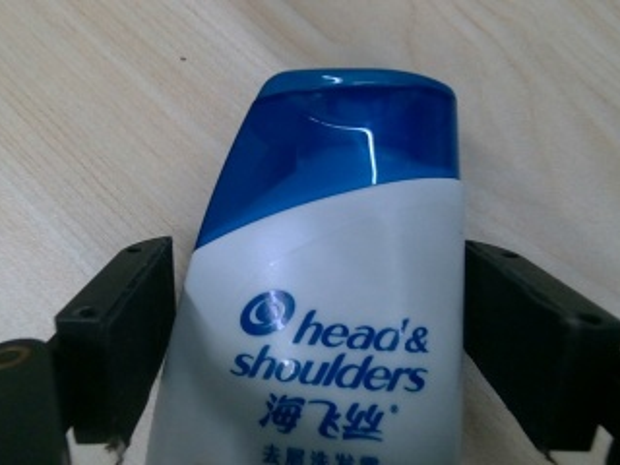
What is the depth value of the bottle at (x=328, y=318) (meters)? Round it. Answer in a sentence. From the viewpoint of this photo, the bottle at (x=328, y=318) is 0.07 meters away.
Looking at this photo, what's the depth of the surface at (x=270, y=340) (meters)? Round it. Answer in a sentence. From where the picture was taken, the surface at (x=270, y=340) is about 0.07 meters away.
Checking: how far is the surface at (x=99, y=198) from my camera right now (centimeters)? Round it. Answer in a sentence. Measured from the camera, the surface at (x=99, y=198) is 11 centimeters away.
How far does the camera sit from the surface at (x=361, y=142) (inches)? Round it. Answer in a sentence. From the lens, the surface at (x=361, y=142) is about 3 inches away.
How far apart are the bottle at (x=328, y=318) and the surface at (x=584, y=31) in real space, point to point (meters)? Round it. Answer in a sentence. The direct distance between the bottle at (x=328, y=318) and the surface at (x=584, y=31) works out to 0.11 meters.
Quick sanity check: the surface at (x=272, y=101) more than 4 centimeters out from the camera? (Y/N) Y.
